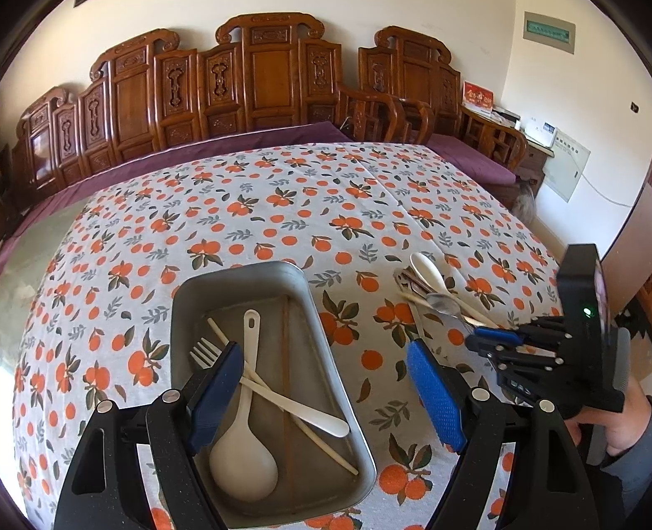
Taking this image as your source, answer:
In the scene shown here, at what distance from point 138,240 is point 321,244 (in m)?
0.292

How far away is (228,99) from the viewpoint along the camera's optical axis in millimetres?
949

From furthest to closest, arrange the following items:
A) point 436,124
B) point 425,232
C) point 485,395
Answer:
point 436,124, point 425,232, point 485,395

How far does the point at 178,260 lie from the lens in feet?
0.987

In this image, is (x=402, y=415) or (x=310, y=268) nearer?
(x=402, y=415)

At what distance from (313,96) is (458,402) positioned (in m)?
1.321

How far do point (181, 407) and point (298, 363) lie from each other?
160mm

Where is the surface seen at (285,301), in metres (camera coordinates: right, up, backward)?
(-0.042, -0.038, -0.262)

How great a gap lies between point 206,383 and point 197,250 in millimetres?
277

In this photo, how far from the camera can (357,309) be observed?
265 mm

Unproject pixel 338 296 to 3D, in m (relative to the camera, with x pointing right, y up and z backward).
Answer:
(0.013, -0.034, -0.276)

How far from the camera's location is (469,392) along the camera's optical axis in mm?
72

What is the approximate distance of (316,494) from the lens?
13.6cm

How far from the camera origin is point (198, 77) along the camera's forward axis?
2.752 ft

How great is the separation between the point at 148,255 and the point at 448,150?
1.170 metres

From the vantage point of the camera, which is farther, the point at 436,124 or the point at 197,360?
the point at 436,124

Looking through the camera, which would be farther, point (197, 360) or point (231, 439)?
point (197, 360)

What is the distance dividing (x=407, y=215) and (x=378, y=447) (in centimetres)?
34.0

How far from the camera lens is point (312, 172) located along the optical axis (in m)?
0.488

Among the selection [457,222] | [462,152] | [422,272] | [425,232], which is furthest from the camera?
[462,152]

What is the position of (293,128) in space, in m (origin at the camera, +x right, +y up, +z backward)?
(-0.149, 0.634, -1.061)

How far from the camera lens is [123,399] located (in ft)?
0.540

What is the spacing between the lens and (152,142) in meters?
0.921
